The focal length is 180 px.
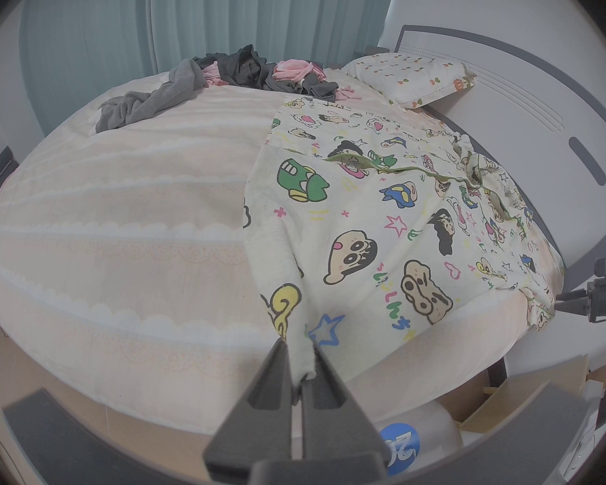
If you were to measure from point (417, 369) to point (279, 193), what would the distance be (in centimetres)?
17.5

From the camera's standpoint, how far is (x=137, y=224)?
13.4 cm

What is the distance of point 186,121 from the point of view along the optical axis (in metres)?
0.249

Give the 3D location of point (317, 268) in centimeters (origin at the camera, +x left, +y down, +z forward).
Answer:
(-1.0, 1.7, 12.1)

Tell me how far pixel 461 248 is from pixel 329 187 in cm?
14.5

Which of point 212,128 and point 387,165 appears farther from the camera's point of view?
point 212,128

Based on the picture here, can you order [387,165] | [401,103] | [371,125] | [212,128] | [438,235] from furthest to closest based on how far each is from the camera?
1. [401,103]
2. [371,125]
3. [212,128]
4. [387,165]
5. [438,235]

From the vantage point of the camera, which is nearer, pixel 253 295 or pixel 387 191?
pixel 253 295

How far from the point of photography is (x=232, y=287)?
12.1 cm

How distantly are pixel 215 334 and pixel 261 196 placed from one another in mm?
105

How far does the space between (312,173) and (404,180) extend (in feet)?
0.369

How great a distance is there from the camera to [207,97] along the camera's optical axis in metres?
0.341

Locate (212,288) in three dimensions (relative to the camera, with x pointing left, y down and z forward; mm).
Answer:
(63, 33, 118)

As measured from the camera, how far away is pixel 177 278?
117 mm

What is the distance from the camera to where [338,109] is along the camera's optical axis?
0.316m

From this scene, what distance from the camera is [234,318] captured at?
110 millimetres

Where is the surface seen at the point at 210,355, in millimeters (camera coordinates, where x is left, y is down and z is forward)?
(57, 71, 96)

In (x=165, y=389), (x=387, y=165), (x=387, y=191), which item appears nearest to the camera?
(x=165, y=389)

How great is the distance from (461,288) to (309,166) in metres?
0.175

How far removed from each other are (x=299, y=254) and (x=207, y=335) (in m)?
0.081

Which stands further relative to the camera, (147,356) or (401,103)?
(401,103)

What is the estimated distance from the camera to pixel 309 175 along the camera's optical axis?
0.161m

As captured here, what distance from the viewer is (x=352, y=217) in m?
0.149
